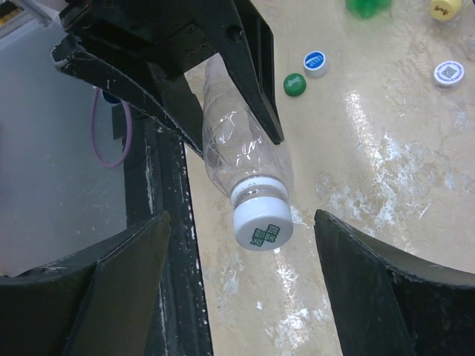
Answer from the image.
- Suppose the white bottle cap at pixel [449, 73] gets carried past the green cap at pixel [294, 83] to its far side. Would it go right or left across the image?
= left
- From the camera's view, to catch the white bottle cap at pixel [449, 73] before it topples sideways into the green cap at pixel [294, 83], put the support on its right or left side?
= left
